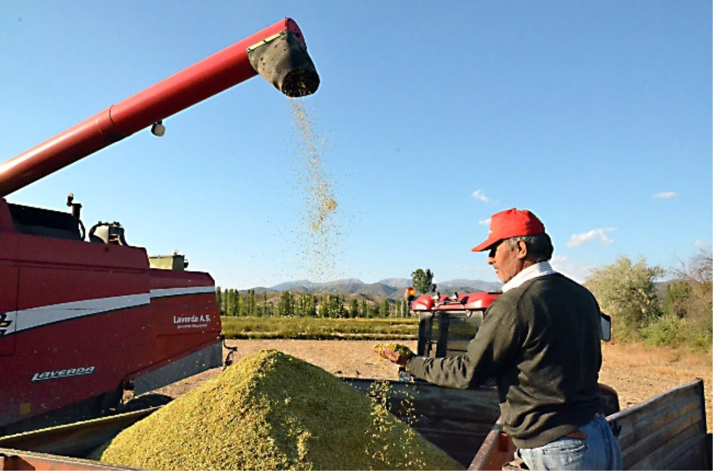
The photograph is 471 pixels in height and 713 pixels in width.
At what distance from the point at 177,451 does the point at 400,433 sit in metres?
1.22

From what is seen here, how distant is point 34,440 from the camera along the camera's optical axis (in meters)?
2.85

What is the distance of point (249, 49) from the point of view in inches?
152

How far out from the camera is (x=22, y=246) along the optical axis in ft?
14.7

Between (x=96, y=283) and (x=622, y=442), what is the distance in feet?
14.3

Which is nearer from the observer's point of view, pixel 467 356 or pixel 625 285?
pixel 467 356

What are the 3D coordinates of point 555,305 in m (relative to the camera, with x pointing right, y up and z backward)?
(0.72, -0.25, -2.05)

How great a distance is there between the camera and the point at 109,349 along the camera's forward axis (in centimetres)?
518

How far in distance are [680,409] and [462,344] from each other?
1.87 m

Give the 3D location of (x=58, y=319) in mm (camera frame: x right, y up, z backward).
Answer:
(-2463, -697, -4676)

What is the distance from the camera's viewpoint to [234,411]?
2797 mm

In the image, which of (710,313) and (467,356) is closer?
(467,356)

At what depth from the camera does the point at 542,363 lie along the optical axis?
2025mm

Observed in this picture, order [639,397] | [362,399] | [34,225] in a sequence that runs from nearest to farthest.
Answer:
[362,399] < [34,225] < [639,397]

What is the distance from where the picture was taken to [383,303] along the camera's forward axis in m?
49.0

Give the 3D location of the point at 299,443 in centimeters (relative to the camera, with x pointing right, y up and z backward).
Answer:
(-27, -98, -266)

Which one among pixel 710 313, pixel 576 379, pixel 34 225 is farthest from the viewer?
pixel 710 313

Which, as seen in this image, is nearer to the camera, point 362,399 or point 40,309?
point 362,399

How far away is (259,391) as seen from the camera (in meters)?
2.99

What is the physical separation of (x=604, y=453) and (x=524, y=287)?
0.68m

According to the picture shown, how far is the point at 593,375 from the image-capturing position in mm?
2129

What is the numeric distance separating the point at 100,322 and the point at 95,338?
14 cm

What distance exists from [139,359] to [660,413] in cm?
452
